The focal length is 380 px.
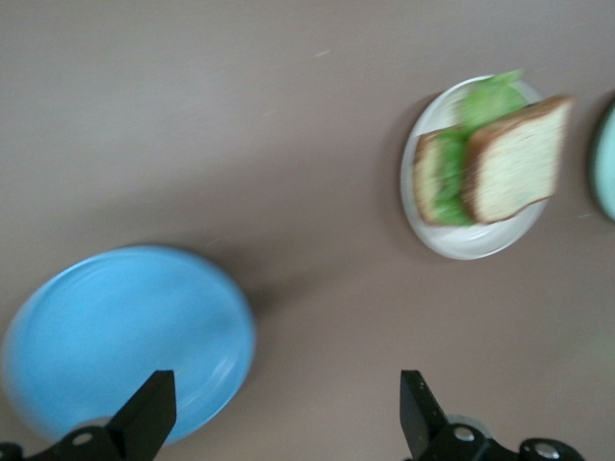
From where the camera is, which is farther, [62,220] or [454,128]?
[454,128]

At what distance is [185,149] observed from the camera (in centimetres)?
34.7

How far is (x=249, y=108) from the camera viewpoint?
1.168 ft

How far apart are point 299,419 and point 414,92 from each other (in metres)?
0.389

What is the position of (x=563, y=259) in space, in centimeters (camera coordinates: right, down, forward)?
(35.1, 4.0, 51.3)

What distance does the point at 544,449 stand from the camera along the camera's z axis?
0.305ft

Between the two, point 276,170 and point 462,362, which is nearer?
point 276,170

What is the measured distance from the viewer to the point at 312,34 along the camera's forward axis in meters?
0.358

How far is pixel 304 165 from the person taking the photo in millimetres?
382

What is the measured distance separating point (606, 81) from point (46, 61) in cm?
60.6

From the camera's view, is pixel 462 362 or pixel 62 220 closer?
pixel 62 220

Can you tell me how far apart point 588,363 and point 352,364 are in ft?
1.322

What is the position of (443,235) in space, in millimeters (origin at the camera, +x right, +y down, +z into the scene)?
(155, 6, 433)

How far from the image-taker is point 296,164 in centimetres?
38.0

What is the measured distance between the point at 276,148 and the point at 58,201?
0.196 metres

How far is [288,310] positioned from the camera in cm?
41.1

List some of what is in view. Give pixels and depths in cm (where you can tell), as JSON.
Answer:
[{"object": "sandwich", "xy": [492, 157], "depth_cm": 35.8}, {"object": "mint-green plate", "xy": [612, 161]}]

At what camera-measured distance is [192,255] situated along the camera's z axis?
1.206 ft
